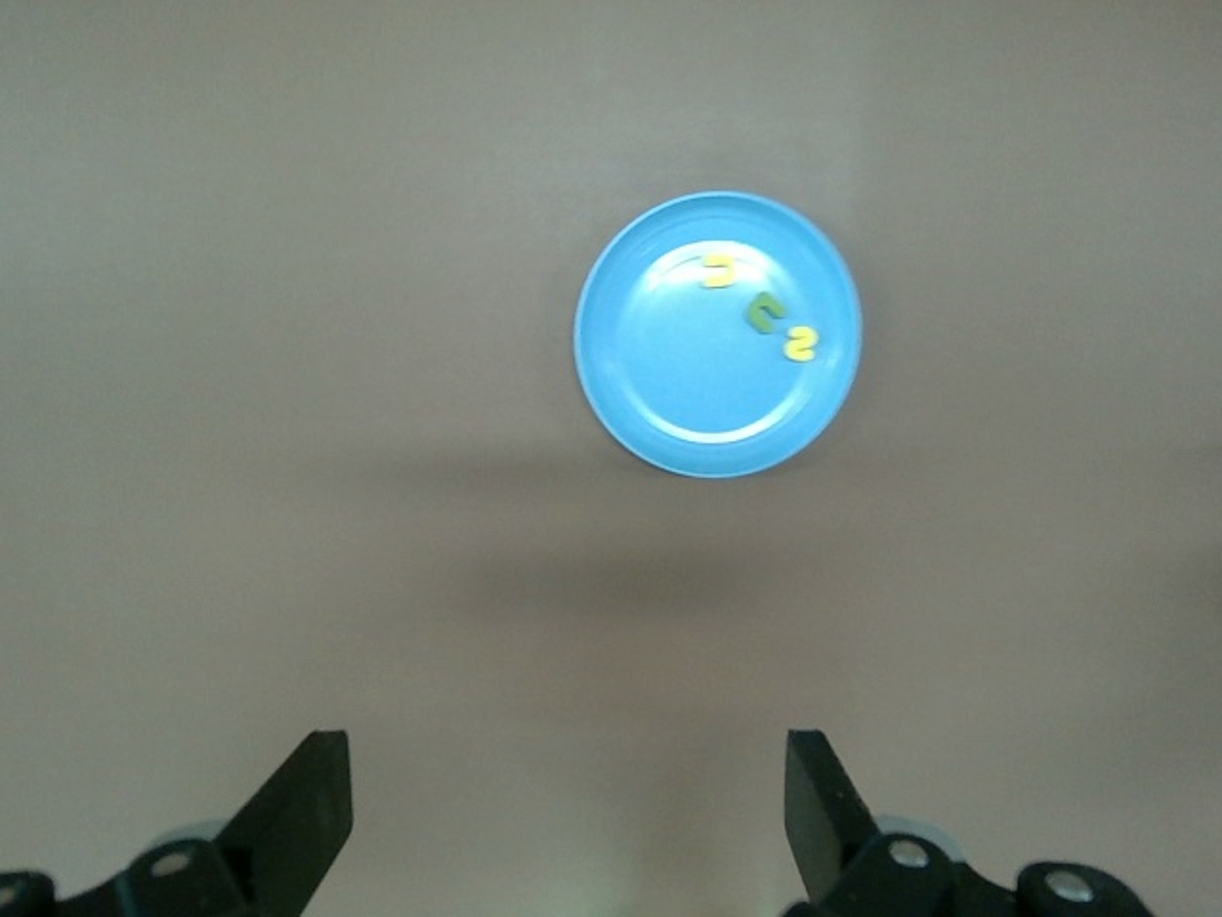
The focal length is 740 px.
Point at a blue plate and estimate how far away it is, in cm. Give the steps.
Location: (718, 316)
Edges: (575, 334), (860, 334)
Apparent span = 860 - 575 = 285 px
True span ≈ 19.8 cm
Depth = focal length × true span / apparent span = 740 × 19.8 / 285 = 51.4 cm
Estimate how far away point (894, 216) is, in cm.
51.8
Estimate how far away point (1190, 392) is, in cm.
54.1
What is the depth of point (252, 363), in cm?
54.5
